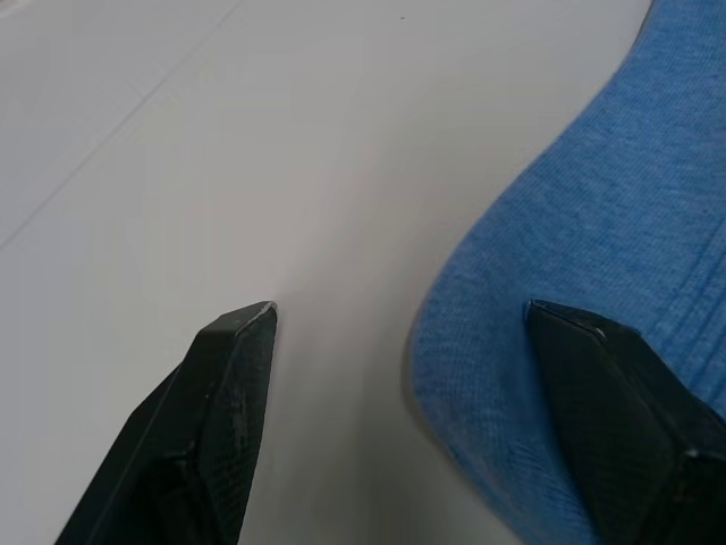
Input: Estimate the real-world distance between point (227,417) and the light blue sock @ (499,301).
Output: 5.9 cm
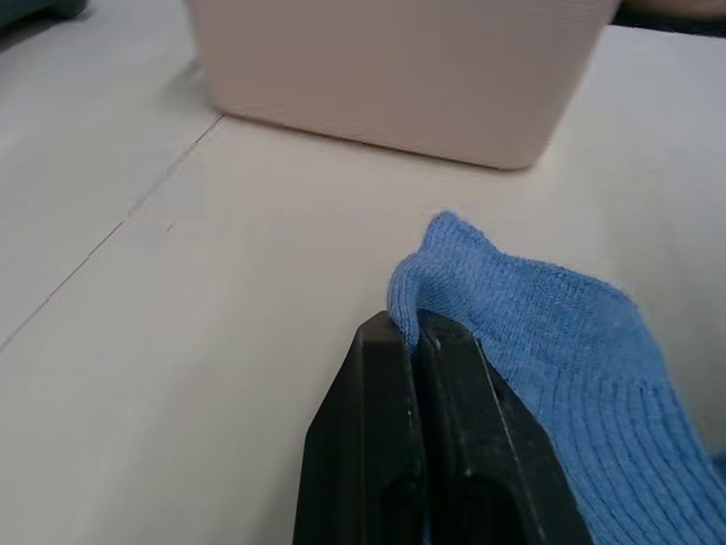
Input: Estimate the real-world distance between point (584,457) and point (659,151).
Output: 28.1 cm
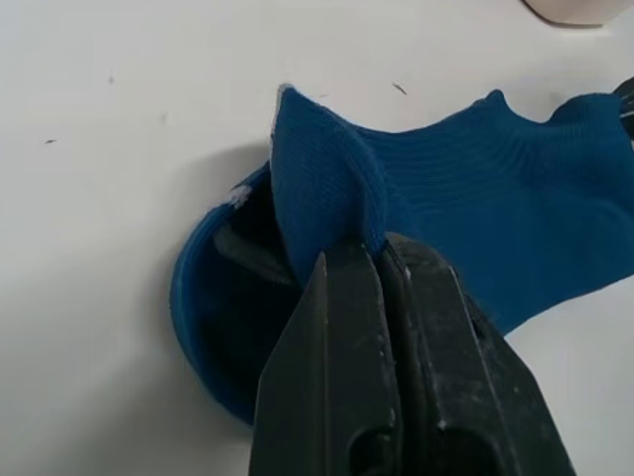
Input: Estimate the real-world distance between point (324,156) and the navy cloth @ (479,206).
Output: 10.4 cm
